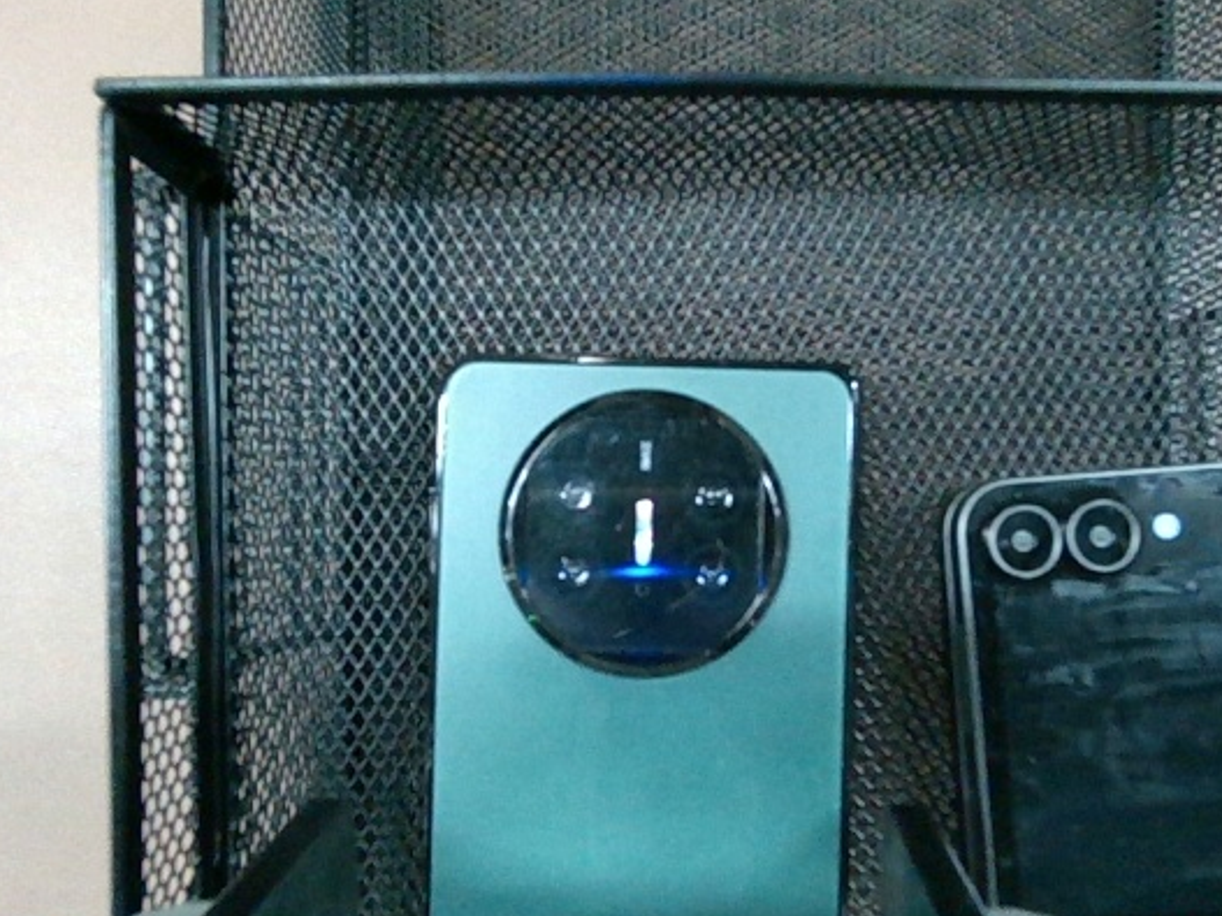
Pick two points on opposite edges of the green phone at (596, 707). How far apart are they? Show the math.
Physical span ≈ 6.8 cm
Edge pixels: (434, 706), (846, 711)
Span in the image = √((846 − 434)² + (711 − 706)²) = 412 px
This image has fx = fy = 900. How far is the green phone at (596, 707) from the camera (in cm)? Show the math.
Distance = focal length × physical span / span in the image = 900 × 6.8 / 412 = 14.9 cm
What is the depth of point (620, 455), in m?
0.148
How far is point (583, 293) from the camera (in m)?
0.187
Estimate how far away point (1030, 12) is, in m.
0.289
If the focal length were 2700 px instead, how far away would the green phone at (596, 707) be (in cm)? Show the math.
Distance = focal length × physical span / span in the image = 2700 × 6.8 / 412 = 44.6 cm
